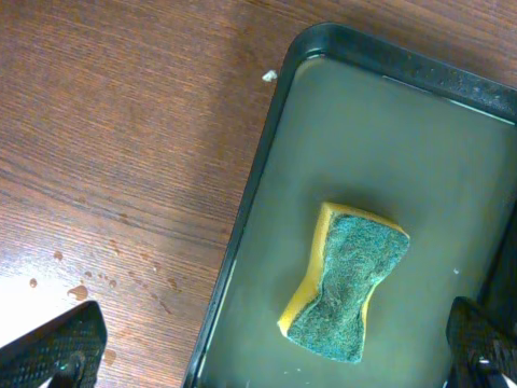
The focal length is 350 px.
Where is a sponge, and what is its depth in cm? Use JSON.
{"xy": [360, 244], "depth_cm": 21.6}
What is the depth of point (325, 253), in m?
0.22
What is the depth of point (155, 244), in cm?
24.1
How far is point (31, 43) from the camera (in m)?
0.23
